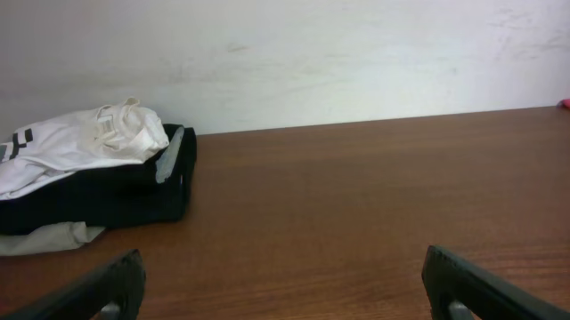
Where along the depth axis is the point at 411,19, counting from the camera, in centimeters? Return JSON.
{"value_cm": 55}
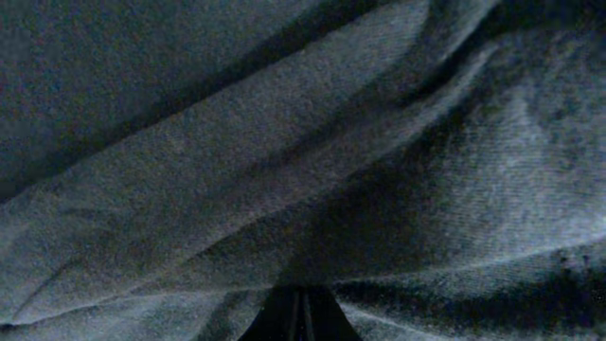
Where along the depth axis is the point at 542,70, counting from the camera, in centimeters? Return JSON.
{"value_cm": 7}
